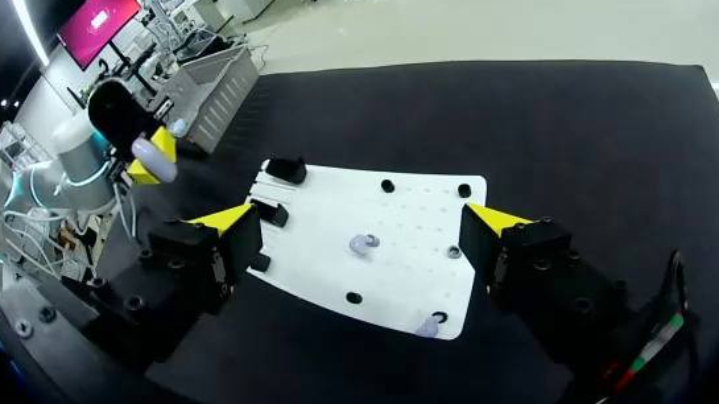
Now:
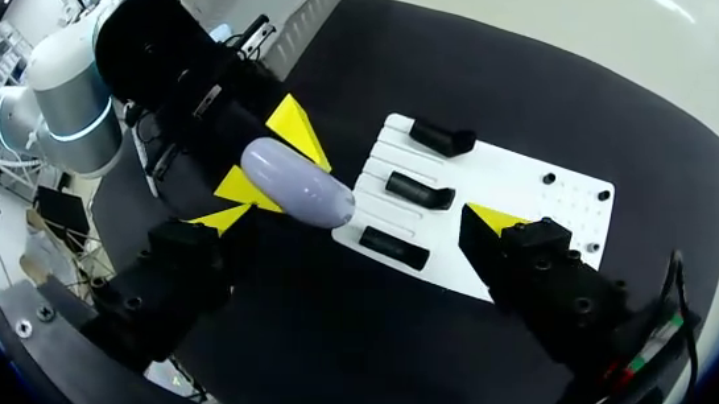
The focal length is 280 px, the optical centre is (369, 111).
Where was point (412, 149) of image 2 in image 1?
[275, 184]
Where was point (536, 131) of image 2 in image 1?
[382, 146]
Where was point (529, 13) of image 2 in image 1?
[490, 46]
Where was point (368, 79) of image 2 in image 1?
[259, 139]
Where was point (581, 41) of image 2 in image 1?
[547, 53]
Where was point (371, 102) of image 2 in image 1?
[258, 155]
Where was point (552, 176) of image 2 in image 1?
[389, 183]
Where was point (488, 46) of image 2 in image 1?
[350, 86]
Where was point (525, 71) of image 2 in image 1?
[379, 96]
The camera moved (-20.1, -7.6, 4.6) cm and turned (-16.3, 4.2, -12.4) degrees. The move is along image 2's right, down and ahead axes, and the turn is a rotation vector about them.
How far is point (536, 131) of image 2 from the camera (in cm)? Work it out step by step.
Match in image 1: (382, 146)
Lens distortion: too large to triangulate
Estimated depth ≈ 28.2 cm
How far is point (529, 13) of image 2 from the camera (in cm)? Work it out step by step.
Match in image 1: (490, 46)
Lens distortion: too large to triangulate
Estimated depth ≈ 129.7 cm
